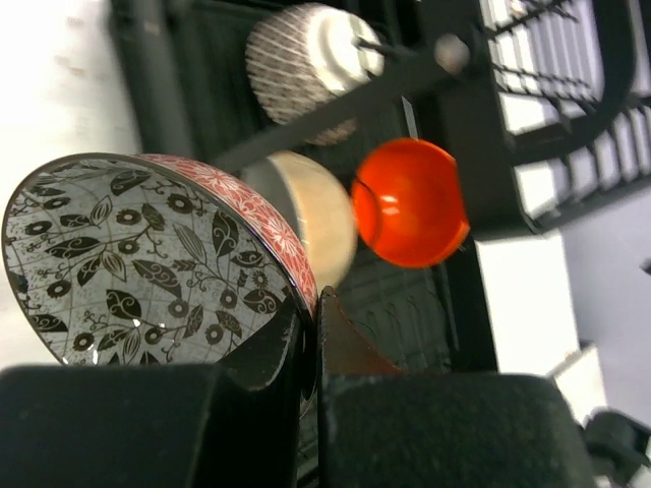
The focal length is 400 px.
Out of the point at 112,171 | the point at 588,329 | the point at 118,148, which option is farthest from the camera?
the point at 588,329

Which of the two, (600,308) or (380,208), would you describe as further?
(600,308)

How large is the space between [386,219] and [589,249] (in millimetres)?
638

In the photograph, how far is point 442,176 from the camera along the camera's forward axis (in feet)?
1.137

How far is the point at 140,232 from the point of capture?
6.09 inches

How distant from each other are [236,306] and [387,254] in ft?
0.770

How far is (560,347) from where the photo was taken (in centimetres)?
74.9

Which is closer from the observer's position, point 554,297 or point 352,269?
point 352,269

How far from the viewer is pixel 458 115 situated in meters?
0.120

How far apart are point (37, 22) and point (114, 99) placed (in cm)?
6.3

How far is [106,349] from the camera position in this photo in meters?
0.159

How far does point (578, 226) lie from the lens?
2.688ft

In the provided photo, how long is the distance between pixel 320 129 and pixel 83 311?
0.119 m

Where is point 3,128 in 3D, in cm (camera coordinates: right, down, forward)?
(-21.5, -7.7, 25.6)

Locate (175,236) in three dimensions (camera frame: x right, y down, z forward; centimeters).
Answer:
(-6.2, -0.4, 15.7)

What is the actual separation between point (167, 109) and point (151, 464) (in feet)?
0.786

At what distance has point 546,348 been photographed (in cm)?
71.3

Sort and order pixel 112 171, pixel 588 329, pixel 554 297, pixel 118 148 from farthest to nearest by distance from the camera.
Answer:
pixel 588 329, pixel 554 297, pixel 118 148, pixel 112 171

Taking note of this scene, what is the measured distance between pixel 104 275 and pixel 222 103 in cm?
20.5

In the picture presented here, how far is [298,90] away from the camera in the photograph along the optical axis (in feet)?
0.984

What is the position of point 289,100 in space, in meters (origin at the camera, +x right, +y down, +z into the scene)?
(-0.033, -0.113, 0.305)

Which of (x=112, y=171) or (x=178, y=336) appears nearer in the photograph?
(x=112, y=171)

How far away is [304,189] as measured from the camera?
0.228 meters
